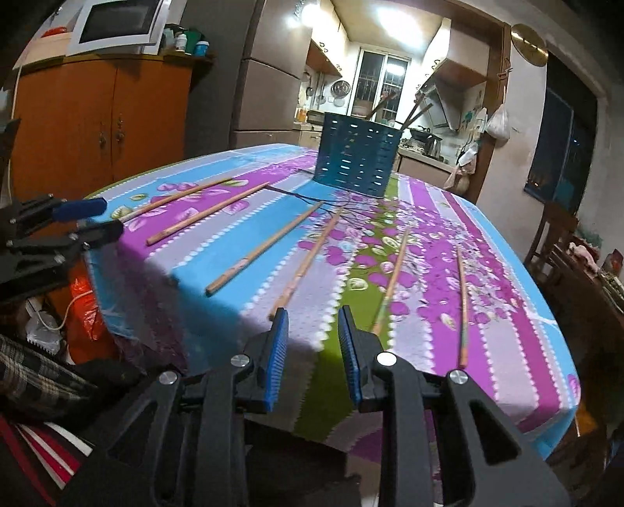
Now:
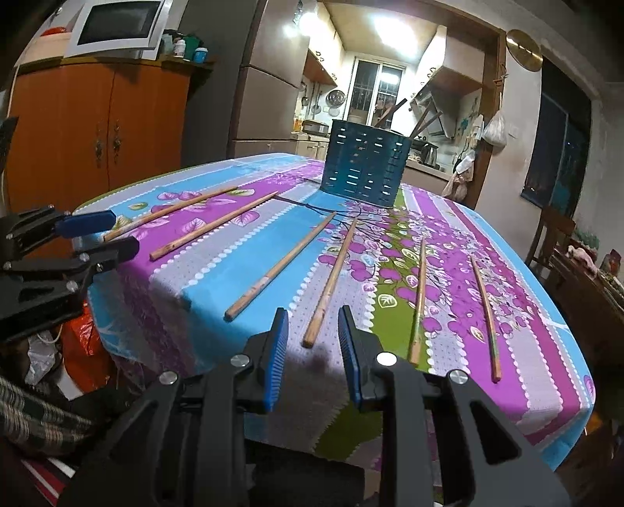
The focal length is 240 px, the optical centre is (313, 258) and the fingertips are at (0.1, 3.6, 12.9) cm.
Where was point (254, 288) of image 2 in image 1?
[233, 268]
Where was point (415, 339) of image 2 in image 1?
[377, 320]
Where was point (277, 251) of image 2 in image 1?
[260, 237]
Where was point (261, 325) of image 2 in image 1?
[236, 300]
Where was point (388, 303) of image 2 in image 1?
[357, 286]
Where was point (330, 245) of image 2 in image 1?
[311, 232]
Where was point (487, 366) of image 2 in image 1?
[454, 353]
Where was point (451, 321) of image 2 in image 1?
[421, 307]
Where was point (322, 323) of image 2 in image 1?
[290, 300]
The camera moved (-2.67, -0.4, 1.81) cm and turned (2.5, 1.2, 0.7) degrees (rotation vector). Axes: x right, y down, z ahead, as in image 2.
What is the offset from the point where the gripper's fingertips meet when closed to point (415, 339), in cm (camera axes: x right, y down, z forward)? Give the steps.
Match in image 1: (377, 320)
Lens distortion: too large to triangulate
Depth ≈ 15.0 cm
Right of the camera ≈ 7.1 cm
Down from the camera ≈ 5.7 cm
From the fingertips = (right, down, depth) - fingertips = (7.1, 5.7, 15.0) - (0.1, 3.6, 12.9) = (7.0, 2.1, 2.1) cm
Between the fingers? no
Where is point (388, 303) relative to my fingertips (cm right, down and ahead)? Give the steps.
Match in image 1: (357, 286)
Lens distortion: small
With the camera's turn undone = (357, 286) rotated by (-2.5, -1.2, -0.7) degrees = (352, 296)
Disparity in x = 352 - 388 = -36 px
Pixels from centre = 352 - 313 = 39 px
Depth = (focal length * move right - pixels from centre * move ahead) / disparity = (240 * (-2.67) - 39 * 1.81) / (-36) = (-640.8 - 70.59) / (-36) = -711.39 / (-36) = 19.8 cm
Right of the camera ≈ 6.4 cm
Down from the camera ≈ 3.9 cm
From the fingertips = (right, down, depth) - fingertips = (6.4, 3.9, 19.8) - (0.1, 3.6, 12.9) = (6.3, 0.3, 6.9) cm
Between the fingers? no
